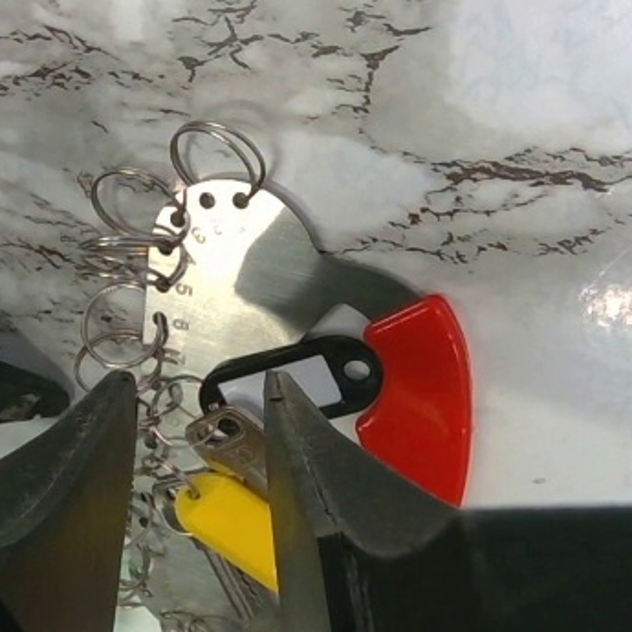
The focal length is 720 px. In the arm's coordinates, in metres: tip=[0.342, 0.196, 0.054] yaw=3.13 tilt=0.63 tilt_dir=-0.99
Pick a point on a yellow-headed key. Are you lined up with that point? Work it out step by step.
Yellow-headed key: pixel (228, 517)
Going straight down, the gripper lands at: (258, 318)
Offset right in the picture ≈ -0.006 m
Offset up in the picture ≈ -0.058 m
Picture right, in the arm's axes = (cos(yaw), sin(yaw)) = (cos(3.13), sin(3.13)) = (-1.000, 0.012)
Picture up, in the arm's axes = (-sin(yaw), cos(yaw)) = (-0.012, -1.000)
Move = offset right · picture right + offset up · picture up = -0.006 · (-1.000, 0.012) + (-0.058) · (-0.012, -1.000) = (0.007, 0.058) m
Goal = tip + move = (0.342, 0.196) + (0.007, 0.058) = (0.349, 0.254) m
Length of the move = √(0.007² + 0.058²) = 0.058 m
Lined up (within 0.02 m)? 0.058 ≥ 0.02, so no
